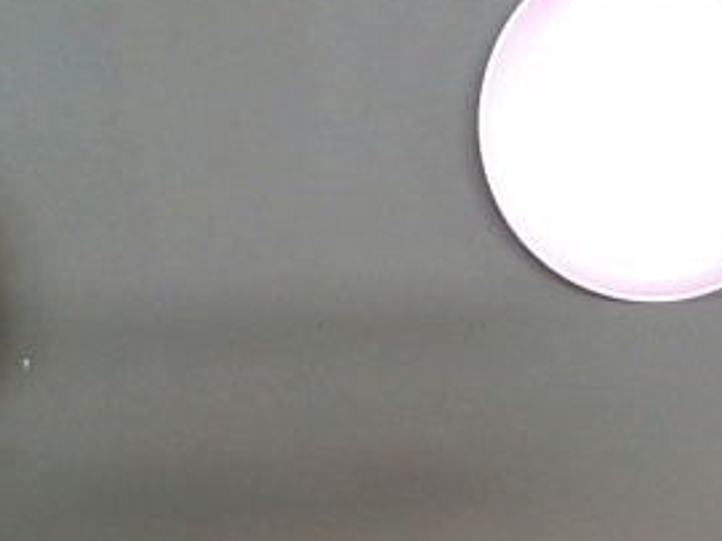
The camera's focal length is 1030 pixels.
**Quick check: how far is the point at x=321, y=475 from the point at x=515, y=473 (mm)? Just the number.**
120

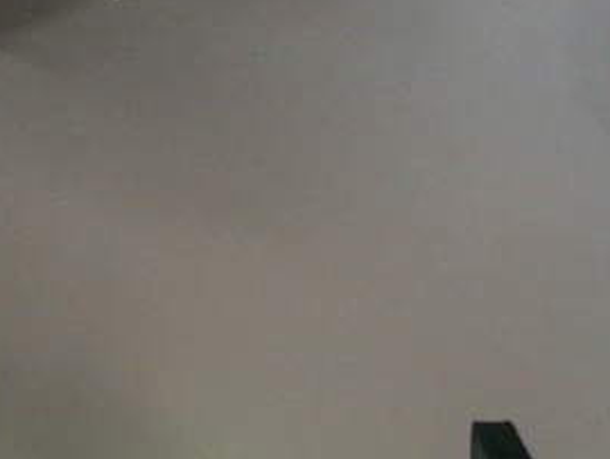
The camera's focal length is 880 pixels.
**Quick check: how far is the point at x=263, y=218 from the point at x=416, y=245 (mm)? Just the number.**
100

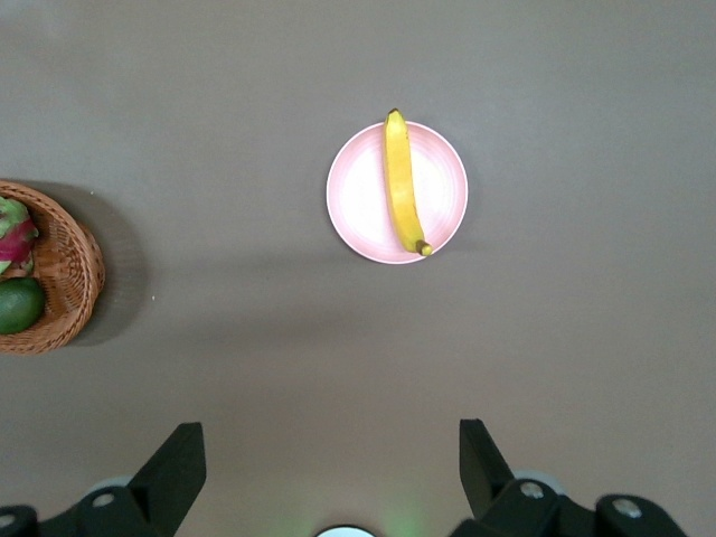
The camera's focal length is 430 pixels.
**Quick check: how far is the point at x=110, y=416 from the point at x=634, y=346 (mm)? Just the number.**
839

